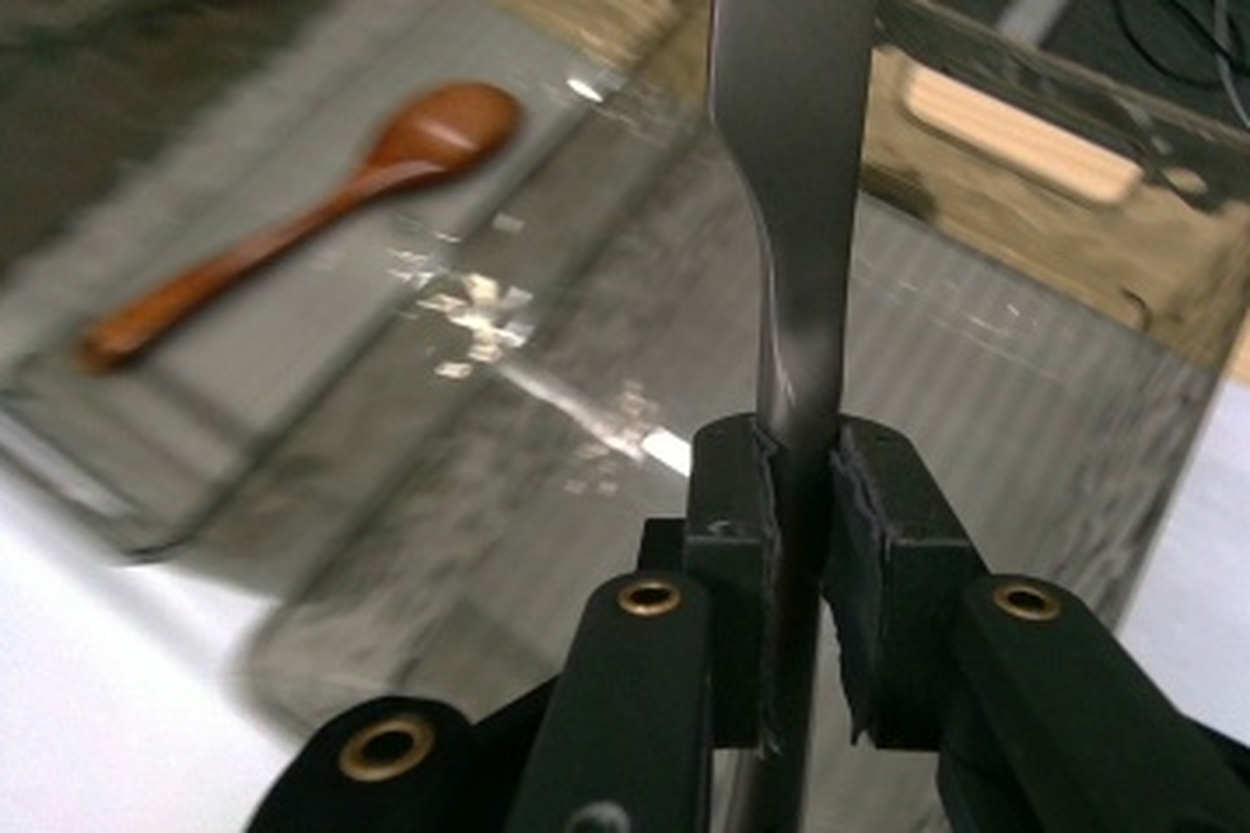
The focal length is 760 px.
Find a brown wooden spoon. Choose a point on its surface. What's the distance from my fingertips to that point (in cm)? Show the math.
Where the fingertips would meet: at (776, 478), depth ≈ 11.2 cm
Brown wooden spoon: at (453, 127), depth ≈ 29.1 cm
Ahead = object depth - fingertip depth = 29.1 - 11.2 = 17.9 cm
Right of the fingertips ≈ -10.9 cm
Down from the fingertips ≈ -12.2 cm
Total distance = √(ahead² + right² + down²) = √(17.9² + (-10.9)² + (-12.2)²) = 24.2 cm
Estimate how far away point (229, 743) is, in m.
0.220
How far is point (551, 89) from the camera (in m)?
0.312
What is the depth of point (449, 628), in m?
0.233
